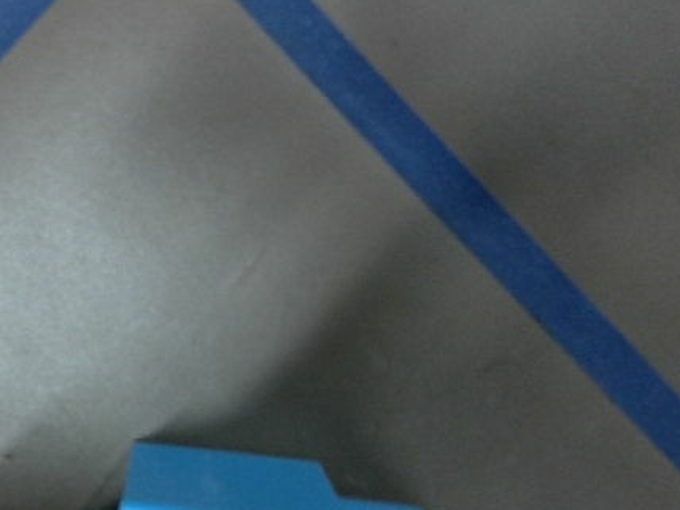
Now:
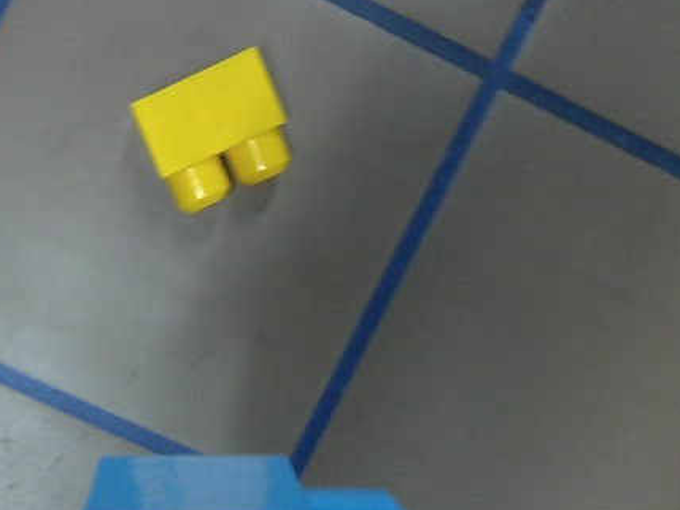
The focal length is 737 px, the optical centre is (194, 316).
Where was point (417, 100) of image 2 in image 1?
out of view
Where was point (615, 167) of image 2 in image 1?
out of view
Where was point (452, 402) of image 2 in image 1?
out of view
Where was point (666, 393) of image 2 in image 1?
out of view
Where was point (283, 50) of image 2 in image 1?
out of view
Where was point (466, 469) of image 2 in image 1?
out of view
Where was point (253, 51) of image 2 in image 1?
out of view
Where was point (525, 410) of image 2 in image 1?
out of view
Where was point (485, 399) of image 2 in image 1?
out of view
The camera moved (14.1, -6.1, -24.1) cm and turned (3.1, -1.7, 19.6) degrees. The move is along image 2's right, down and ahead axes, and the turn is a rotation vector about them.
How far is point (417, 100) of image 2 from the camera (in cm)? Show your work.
Match in image 1: out of view, so can't triangulate
Estimated depth ≈ 37.0 cm
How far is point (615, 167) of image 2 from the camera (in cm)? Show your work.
Match in image 1: out of view, so can't triangulate
Estimated depth ≈ 37.5 cm
